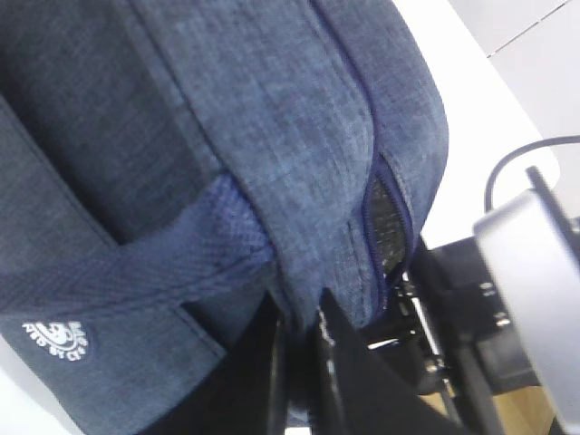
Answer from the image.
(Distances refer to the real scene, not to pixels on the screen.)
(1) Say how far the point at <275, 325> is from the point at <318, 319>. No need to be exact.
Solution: 1 cm
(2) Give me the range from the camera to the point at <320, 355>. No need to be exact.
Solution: 9 cm
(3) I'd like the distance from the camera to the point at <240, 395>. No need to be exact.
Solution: 7 cm
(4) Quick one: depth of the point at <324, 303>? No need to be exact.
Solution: 10 cm
